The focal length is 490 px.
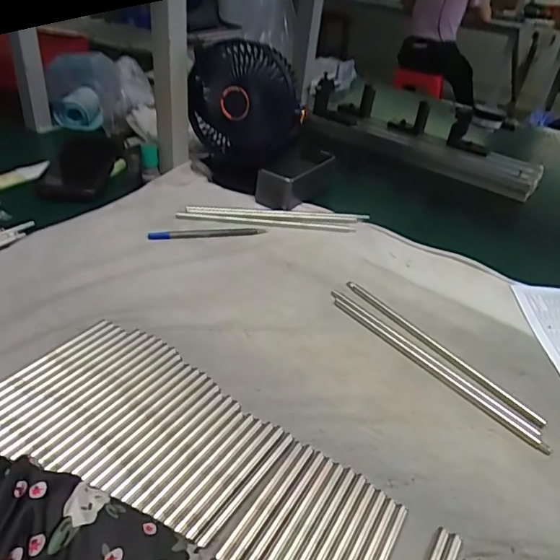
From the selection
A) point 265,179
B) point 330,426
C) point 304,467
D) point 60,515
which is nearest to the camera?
point 60,515

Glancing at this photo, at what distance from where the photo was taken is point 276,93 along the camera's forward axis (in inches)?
24.87

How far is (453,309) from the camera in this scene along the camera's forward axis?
1.732 feet

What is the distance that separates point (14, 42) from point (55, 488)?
0.862 metres

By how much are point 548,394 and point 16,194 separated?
2.019 feet

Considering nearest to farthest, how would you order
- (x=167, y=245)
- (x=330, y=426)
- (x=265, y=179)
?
(x=330, y=426)
(x=167, y=245)
(x=265, y=179)

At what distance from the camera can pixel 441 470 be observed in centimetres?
35.8

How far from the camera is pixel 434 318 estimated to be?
504 millimetres

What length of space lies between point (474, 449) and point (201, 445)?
0.208m

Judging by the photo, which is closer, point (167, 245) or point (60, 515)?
point (60, 515)

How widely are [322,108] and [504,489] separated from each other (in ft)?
2.582

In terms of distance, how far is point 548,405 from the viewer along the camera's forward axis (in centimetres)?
42.6

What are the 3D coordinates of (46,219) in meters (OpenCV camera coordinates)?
(-0.275, -0.072, 0.577)

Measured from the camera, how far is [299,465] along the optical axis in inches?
13.71

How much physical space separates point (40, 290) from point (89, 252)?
0.075 m

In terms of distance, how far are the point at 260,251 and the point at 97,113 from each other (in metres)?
0.497

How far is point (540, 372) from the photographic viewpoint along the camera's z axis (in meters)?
0.450

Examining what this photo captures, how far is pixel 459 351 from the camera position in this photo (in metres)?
0.468

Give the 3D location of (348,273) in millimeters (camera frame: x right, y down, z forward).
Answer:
(78, -7, 550)

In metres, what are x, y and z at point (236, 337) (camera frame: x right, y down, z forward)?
(-0.040, 0.053, 0.453)

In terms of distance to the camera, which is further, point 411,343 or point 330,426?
point 411,343

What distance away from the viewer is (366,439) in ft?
1.233

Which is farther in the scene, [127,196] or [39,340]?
[127,196]
